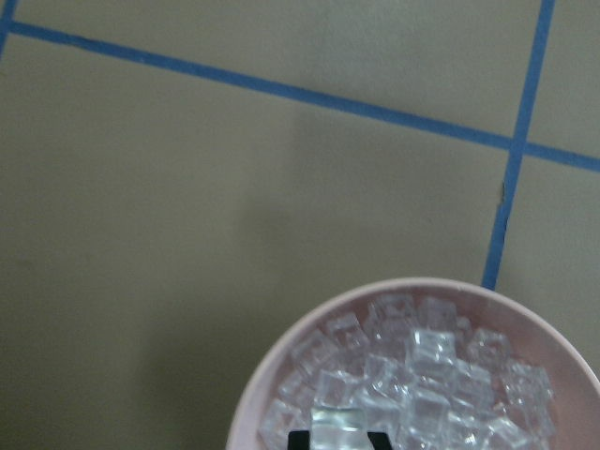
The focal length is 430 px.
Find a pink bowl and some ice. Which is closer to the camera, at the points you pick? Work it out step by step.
Pink bowl: pixel (536, 341), depth: about 23.4 cm
Ice: pixel (488, 349), depth: about 26.3 cm
Compare the depths: 23.4 < 26.3
Answer: pink bowl
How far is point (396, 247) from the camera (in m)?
0.321
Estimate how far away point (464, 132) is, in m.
0.325
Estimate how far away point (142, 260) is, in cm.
32.4
